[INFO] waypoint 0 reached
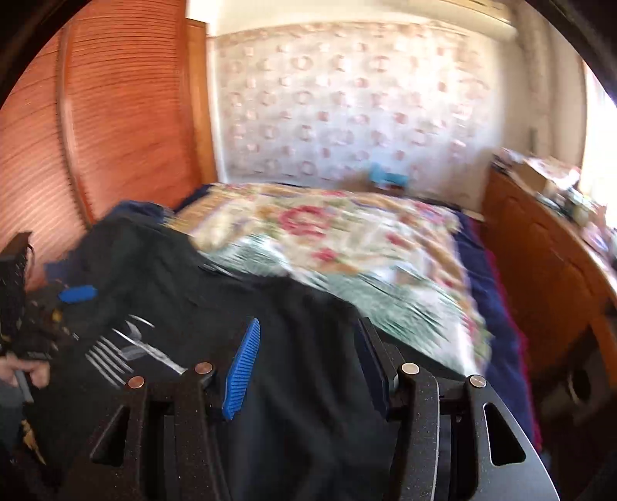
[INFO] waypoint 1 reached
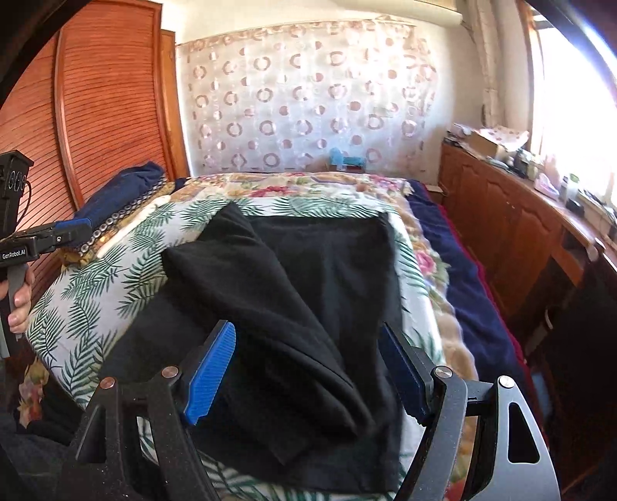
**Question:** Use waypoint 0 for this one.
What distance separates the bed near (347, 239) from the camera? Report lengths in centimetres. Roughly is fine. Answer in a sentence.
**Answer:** The z-distance from the camera to the bed near (347, 239) is 93 centimeters.

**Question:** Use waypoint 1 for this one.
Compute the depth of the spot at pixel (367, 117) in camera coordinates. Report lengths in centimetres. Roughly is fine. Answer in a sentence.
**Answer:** The camera sees the spot at pixel (367, 117) at a depth of 171 centimeters.

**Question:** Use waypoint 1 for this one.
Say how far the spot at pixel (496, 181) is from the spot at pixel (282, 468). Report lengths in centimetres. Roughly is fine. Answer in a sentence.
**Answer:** The spot at pixel (496, 181) and the spot at pixel (282, 468) sit about 161 centimeters from each other.

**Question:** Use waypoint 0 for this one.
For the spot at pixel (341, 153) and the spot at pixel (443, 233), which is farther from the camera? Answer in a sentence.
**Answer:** Between the spot at pixel (341, 153) and the spot at pixel (443, 233), the more distant from the lens is the spot at pixel (341, 153).

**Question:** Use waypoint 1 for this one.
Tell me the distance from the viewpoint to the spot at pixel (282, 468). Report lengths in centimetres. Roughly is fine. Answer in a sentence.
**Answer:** The depth at the spot at pixel (282, 468) is 11 centimeters.

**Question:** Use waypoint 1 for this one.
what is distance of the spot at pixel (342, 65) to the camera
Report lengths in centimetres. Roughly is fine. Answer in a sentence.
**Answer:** The distance from the camera to the spot at pixel (342, 65) is 147 centimeters.

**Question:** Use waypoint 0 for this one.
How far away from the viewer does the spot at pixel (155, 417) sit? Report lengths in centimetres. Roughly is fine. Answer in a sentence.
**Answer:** The camera sees the spot at pixel (155, 417) at a depth of 5 centimeters.

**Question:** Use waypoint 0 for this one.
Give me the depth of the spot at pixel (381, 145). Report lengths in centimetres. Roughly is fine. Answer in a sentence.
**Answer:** The camera is separated from the spot at pixel (381, 145) by 166 centimeters.

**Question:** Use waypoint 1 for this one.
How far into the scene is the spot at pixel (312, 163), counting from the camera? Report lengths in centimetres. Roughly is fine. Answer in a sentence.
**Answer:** Seen from the camera, the spot at pixel (312, 163) lies at a depth of 204 centimeters.

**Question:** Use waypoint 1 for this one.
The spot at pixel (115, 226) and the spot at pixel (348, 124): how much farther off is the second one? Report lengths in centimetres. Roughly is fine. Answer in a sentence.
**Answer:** The spot at pixel (348, 124) sits deeper in the scene than the spot at pixel (115, 226), by 141 centimeters.

